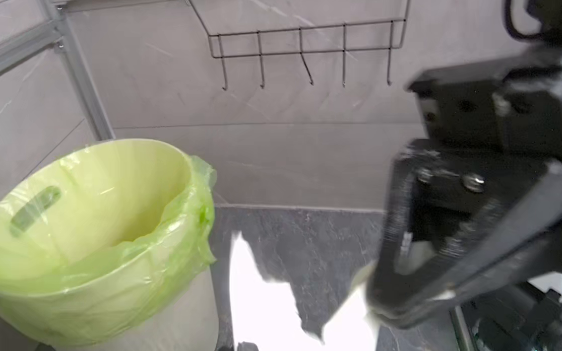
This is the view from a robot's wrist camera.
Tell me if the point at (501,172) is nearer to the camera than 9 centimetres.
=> no
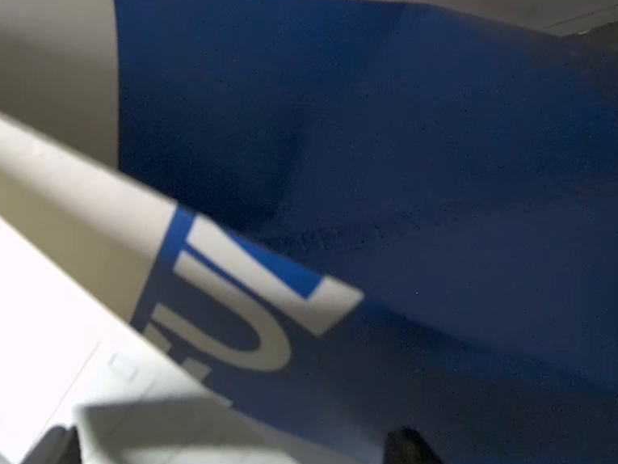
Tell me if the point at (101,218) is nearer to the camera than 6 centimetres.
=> no
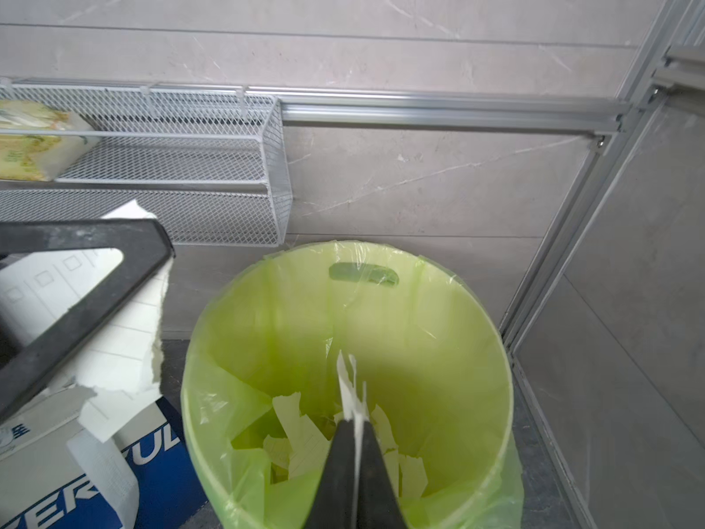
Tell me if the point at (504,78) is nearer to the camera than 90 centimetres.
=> yes
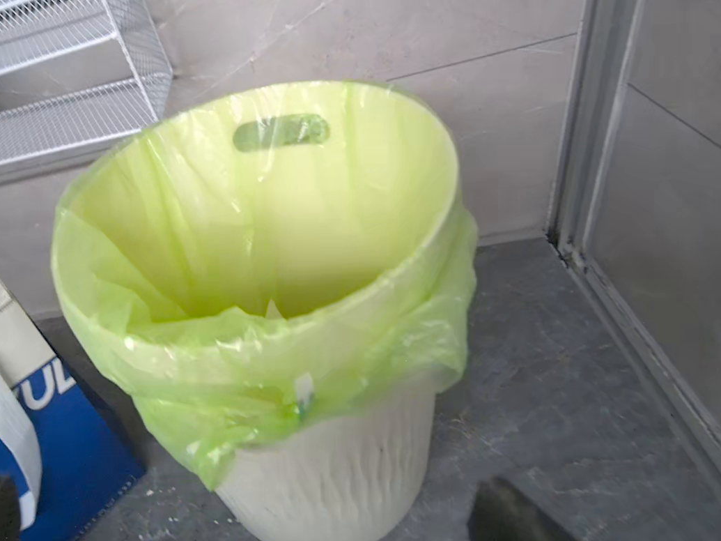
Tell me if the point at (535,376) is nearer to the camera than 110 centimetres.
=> yes
